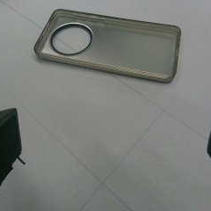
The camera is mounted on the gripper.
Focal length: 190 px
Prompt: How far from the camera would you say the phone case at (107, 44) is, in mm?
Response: It's about 239 mm away.

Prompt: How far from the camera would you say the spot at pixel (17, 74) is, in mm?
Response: It's about 224 mm away.

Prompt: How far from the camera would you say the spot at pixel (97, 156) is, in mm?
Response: It's about 178 mm away.

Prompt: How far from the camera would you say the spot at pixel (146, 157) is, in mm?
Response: It's about 176 mm away.

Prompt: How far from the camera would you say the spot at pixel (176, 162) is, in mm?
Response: It's about 173 mm away.

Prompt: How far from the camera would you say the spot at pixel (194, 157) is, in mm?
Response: It's about 175 mm away.

